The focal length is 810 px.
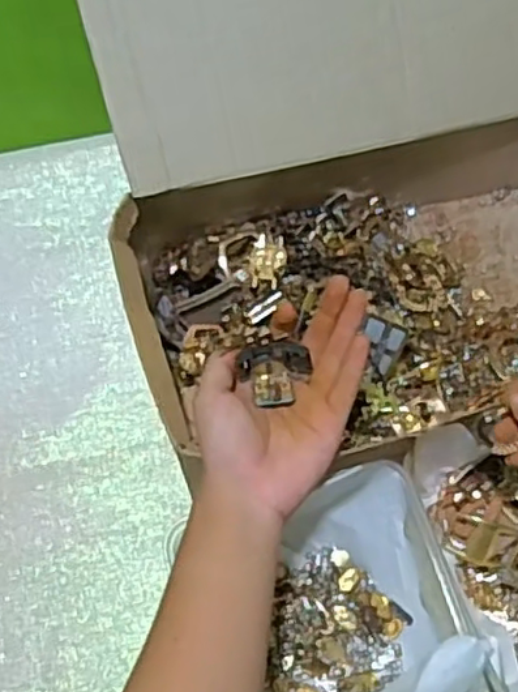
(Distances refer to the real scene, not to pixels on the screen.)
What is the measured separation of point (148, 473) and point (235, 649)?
0.228 meters

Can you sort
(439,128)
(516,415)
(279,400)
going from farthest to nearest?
(439,128)
(279,400)
(516,415)

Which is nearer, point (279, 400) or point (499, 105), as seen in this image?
point (279, 400)

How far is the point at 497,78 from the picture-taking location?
567 millimetres

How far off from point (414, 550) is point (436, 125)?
0.292 m

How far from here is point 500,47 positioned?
564 millimetres

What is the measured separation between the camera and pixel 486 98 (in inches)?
22.40

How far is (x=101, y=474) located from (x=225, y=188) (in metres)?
0.221

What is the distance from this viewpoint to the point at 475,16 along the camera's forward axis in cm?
56.0

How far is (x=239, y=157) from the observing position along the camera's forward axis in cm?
56.4

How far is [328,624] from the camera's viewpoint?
519mm

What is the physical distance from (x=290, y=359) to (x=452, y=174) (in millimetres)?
267

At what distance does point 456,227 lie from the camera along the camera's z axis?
665 mm

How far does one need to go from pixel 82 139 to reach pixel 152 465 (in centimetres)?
29.1

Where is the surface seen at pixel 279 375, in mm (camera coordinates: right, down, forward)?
(13, 18, 480)

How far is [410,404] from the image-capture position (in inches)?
21.81

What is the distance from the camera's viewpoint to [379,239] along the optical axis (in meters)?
0.641

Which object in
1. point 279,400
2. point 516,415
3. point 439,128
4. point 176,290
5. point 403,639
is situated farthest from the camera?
point 176,290

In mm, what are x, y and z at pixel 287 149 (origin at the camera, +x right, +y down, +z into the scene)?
(21, -132, 567)

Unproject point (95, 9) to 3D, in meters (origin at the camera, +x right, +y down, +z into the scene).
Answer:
(-0.098, -0.205, 0.532)

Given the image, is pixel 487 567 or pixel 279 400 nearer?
pixel 279 400

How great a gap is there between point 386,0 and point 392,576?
1.253ft
